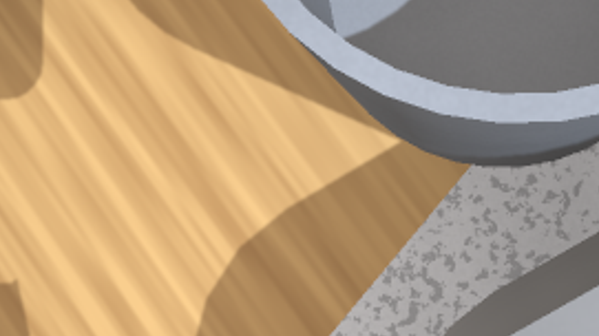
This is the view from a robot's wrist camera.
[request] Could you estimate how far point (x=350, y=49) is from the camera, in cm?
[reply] 10.4 cm
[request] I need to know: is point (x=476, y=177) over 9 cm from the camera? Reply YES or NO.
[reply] YES
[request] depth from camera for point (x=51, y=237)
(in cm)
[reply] 19.6 cm
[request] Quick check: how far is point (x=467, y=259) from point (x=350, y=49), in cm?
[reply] 8.7 cm
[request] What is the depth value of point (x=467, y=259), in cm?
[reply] 18.2 cm
